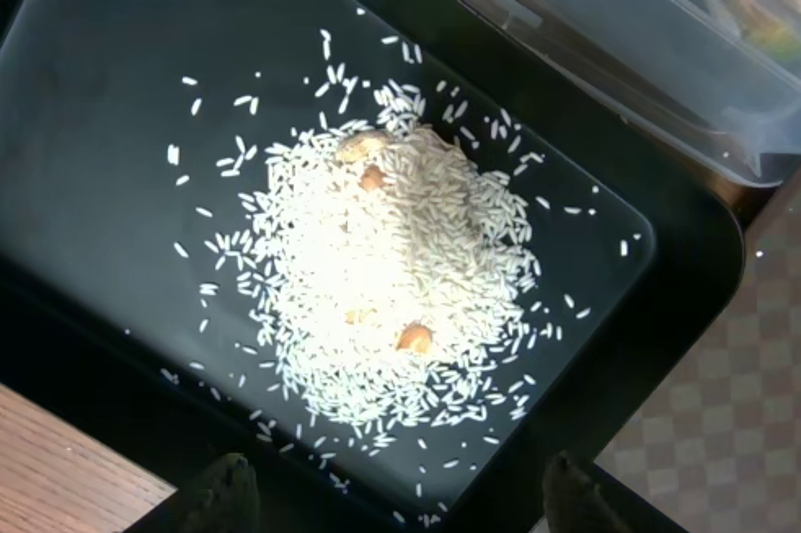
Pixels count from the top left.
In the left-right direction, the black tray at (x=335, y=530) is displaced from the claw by 1.0 inches to the left.
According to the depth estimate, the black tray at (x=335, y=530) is 8.6 inches from the camera.
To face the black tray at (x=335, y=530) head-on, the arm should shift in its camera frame down.
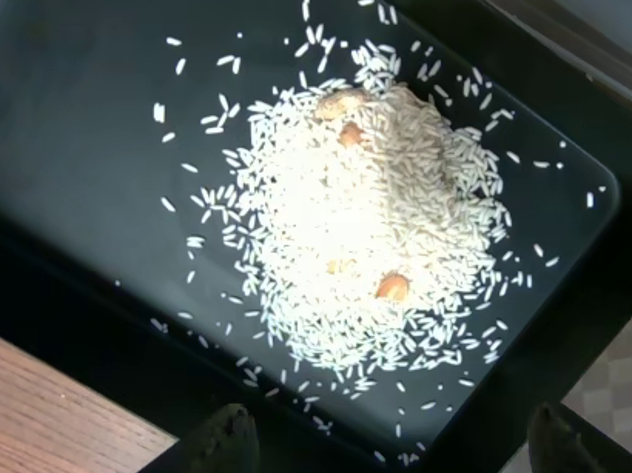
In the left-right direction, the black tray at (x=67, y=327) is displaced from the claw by 5.0 inches to the left.
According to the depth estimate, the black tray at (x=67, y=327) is 7.7 inches from the camera.
